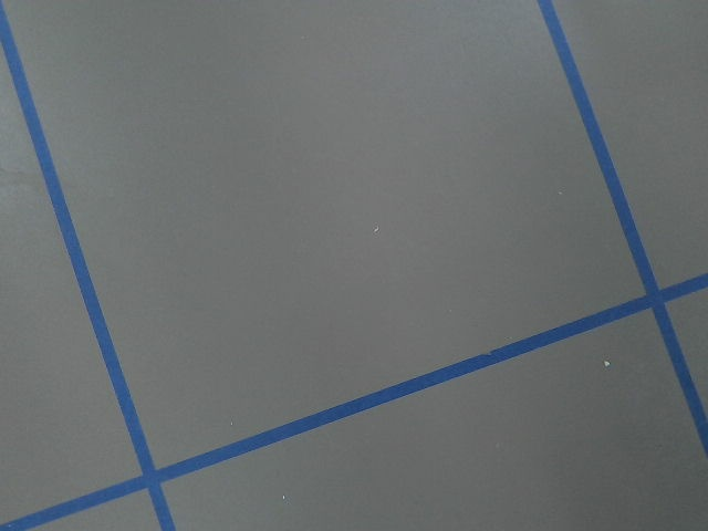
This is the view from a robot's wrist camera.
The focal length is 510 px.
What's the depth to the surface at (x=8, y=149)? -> 0.394 m
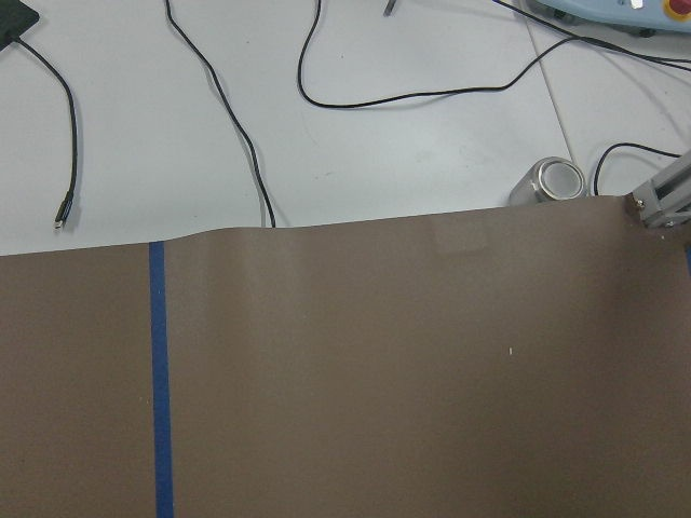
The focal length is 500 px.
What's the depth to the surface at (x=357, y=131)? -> 0.527 m
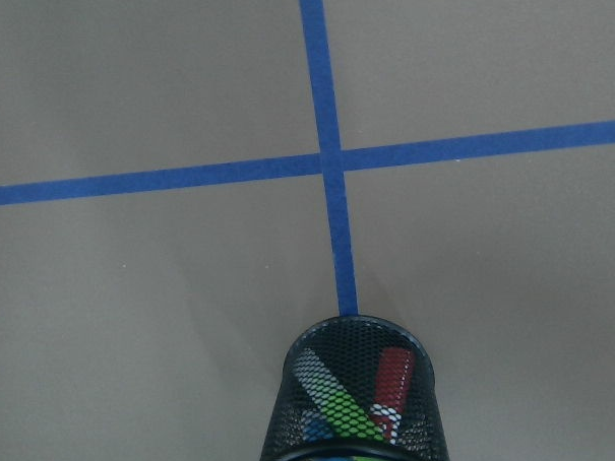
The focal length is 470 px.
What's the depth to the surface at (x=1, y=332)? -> 0.277 m
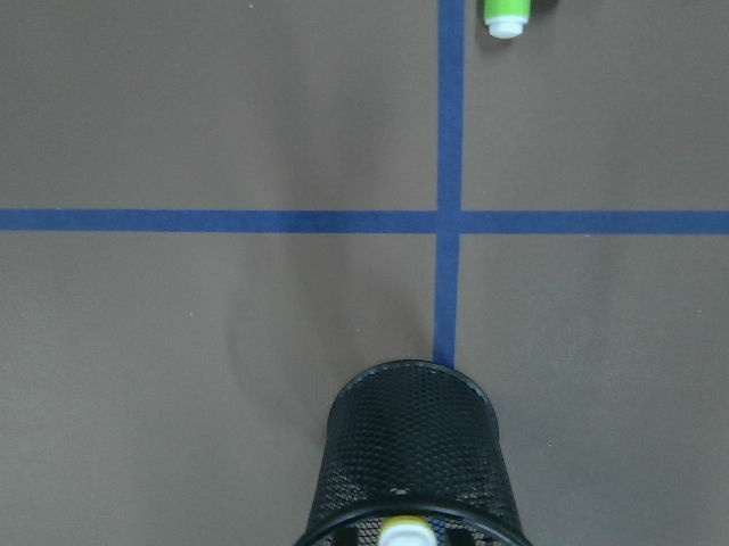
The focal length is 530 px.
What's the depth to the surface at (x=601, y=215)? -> 0.219 m
